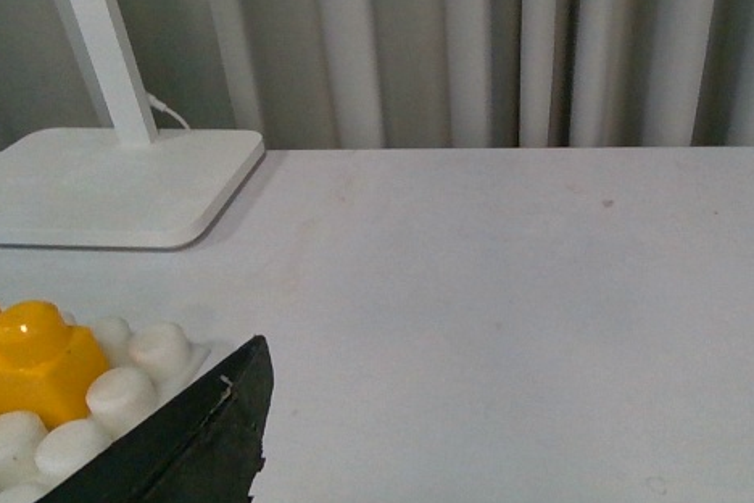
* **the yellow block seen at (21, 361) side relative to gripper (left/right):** Left.
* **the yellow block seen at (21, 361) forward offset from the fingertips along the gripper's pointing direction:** 11.9 centimetres.
